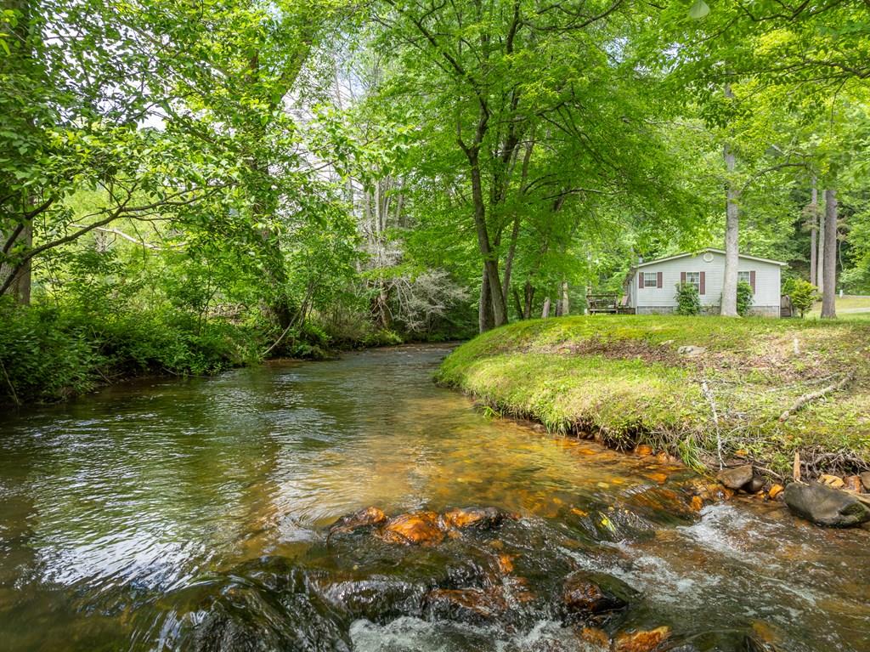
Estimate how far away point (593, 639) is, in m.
2.488
